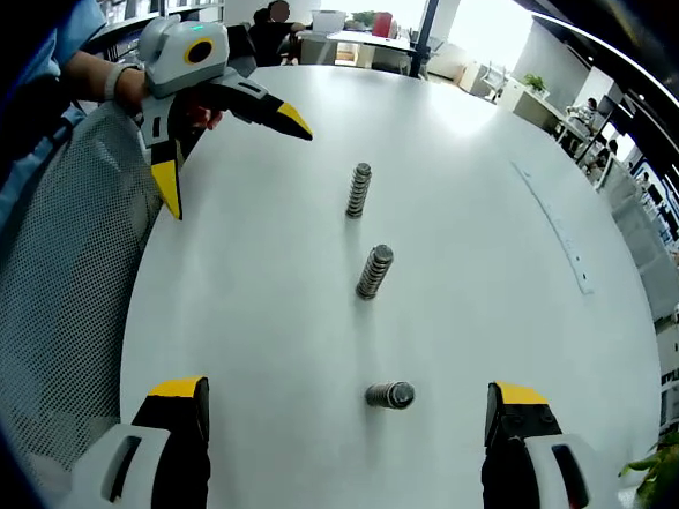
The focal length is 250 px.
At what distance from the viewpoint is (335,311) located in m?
0.188

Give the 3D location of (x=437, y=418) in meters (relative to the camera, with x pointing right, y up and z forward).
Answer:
(0.075, -0.125, 0.147)

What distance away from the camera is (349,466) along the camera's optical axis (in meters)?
0.123

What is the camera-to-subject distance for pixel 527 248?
257 mm

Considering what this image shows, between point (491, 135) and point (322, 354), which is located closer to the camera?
point (322, 354)

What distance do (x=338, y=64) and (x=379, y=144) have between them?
3.910 metres

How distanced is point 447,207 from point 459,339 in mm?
159

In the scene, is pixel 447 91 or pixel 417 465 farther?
pixel 447 91

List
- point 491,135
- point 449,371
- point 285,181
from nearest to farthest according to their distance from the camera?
point 449,371, point 285,181, point 491,135

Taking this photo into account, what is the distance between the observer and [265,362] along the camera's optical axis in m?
0.160

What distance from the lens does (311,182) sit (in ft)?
0.868

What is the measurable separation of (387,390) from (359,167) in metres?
0.166

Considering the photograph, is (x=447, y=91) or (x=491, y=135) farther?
(x=447, y=91)

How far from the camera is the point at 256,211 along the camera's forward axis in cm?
23.5

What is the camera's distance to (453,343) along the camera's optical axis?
0.597 feet

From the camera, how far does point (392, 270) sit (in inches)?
8.42

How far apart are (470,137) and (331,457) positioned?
0.542 meters

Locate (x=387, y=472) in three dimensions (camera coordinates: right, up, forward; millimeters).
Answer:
(34, -156, 121)

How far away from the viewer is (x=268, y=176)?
0.870ft

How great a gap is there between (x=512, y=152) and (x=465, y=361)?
1.622 ft

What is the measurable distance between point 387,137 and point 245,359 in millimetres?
347

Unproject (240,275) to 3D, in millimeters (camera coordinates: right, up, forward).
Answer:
(-84, -17, 196)

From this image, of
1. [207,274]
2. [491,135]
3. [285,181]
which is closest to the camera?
[207,274]
